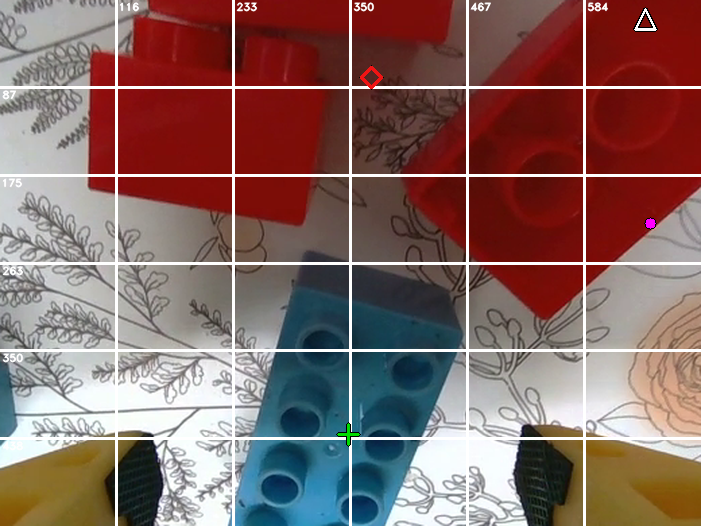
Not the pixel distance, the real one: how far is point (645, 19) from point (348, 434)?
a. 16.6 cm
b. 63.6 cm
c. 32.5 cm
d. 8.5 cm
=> d
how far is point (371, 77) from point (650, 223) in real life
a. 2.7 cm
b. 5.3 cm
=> b
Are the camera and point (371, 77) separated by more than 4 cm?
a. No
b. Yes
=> b
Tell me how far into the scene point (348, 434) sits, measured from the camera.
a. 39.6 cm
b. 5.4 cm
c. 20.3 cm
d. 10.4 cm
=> d
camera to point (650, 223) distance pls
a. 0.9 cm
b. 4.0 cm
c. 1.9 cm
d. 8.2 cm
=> d
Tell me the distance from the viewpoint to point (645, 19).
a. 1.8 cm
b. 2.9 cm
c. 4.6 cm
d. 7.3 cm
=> d
